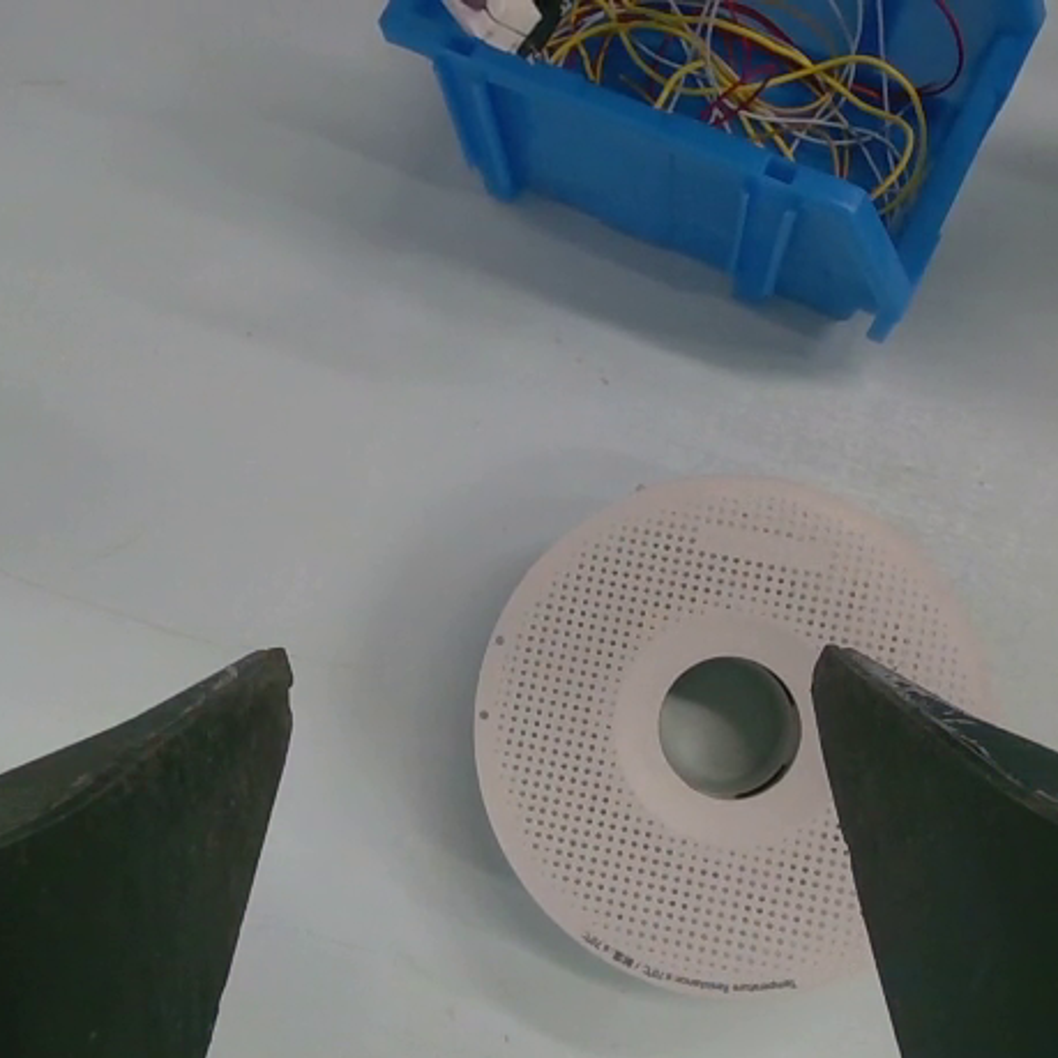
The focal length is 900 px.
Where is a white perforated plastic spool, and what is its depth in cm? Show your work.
Location: (715, 897)
Endpoints: (601, 954), (824, 496)
Span in pixels = sqrt((824 - 601)^2 + (954 - 496)^2) = 509 px
Physical span ≈ 19.7 cm
Depth = focal length * physical span / span in pixels = 900 * 19.7 / 509 = 34.8 cm
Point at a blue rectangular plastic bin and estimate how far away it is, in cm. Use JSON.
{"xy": [796, 231], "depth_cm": 36.2}
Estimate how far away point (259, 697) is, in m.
0.134
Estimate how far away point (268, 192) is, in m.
0.475
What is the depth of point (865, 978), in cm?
39.1
